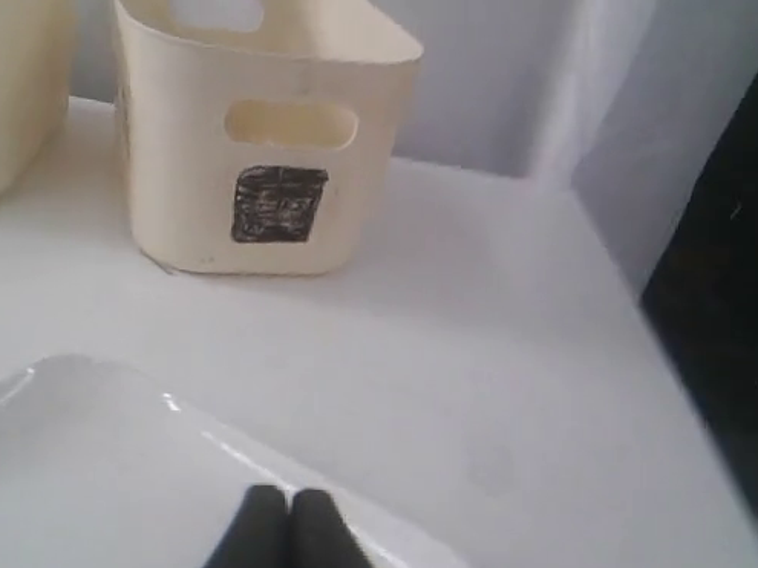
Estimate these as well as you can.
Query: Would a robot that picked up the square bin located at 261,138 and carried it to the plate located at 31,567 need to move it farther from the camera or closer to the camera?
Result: Closer
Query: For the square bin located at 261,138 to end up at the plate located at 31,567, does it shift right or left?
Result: Left
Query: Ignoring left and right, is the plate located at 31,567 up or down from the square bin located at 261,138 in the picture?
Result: Down
